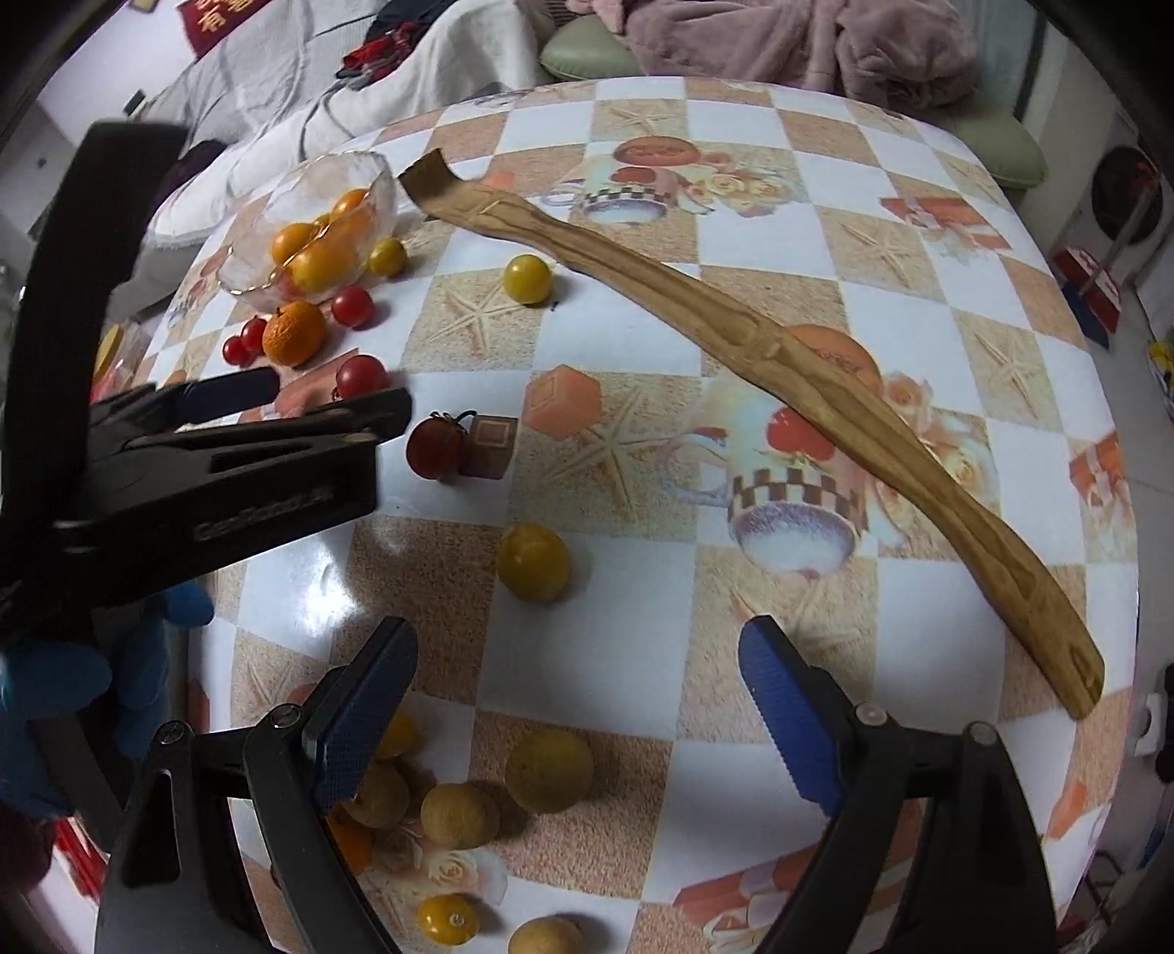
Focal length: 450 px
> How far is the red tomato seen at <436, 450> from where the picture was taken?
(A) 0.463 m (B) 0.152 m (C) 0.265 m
B
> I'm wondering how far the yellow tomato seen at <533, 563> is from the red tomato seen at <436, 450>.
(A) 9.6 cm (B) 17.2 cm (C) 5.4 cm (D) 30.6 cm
C
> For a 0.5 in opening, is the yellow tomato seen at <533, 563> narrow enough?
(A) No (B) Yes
A
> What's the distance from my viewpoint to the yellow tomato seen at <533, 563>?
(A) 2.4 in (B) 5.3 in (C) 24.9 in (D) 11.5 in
B
